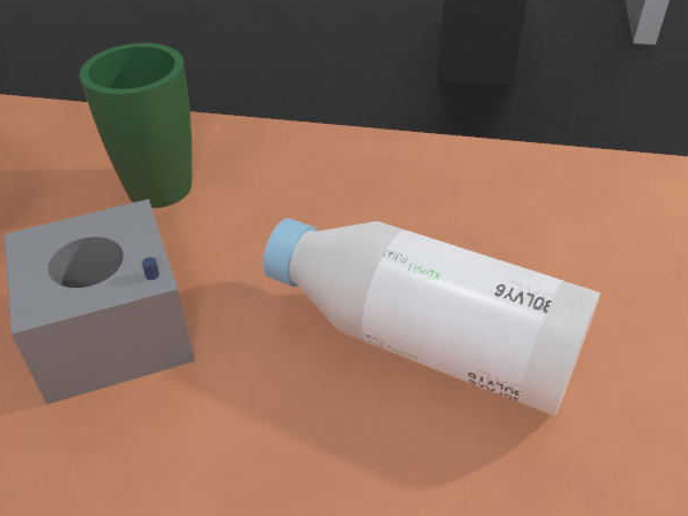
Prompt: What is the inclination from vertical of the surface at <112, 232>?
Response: 90°

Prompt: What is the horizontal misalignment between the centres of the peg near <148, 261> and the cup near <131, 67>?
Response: 12.7 centimetres

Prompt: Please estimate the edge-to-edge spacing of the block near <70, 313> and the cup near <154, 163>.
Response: 4.8 centimetres

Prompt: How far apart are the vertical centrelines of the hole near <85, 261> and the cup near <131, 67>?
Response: 11.5 centimetres

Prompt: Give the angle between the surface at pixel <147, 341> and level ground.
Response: 90°

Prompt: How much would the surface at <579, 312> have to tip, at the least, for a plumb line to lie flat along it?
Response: 83°

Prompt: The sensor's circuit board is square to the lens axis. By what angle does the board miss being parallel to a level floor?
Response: 47°

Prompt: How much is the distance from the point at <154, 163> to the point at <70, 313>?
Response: 12.4 centimetres

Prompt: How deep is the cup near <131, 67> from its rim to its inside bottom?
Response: 7.4 centimetres

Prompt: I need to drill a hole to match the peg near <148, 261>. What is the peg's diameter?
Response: 0.6 centimetres

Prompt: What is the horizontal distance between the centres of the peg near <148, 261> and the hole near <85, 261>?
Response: 3.2 centimetres

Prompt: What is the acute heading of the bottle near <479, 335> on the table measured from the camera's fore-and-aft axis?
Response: 62°

